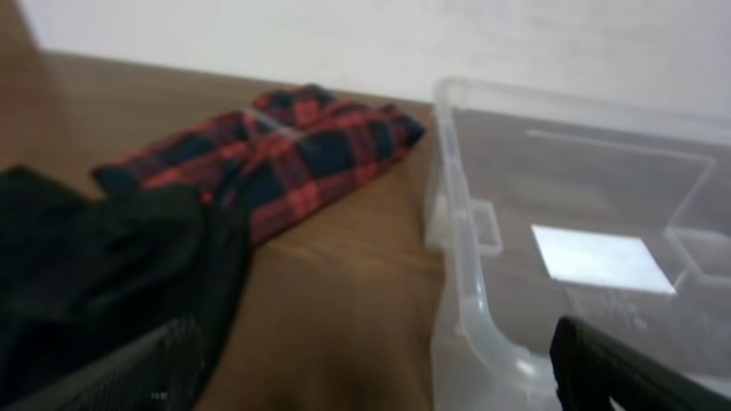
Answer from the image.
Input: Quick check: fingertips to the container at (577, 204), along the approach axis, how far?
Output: 294 millimeters.
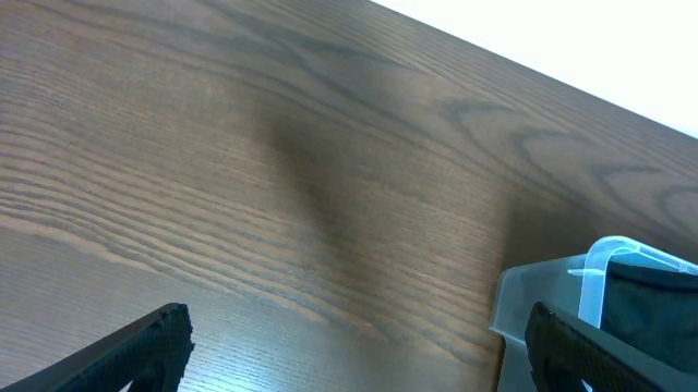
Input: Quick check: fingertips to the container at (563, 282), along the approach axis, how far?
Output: 141 millimeters.
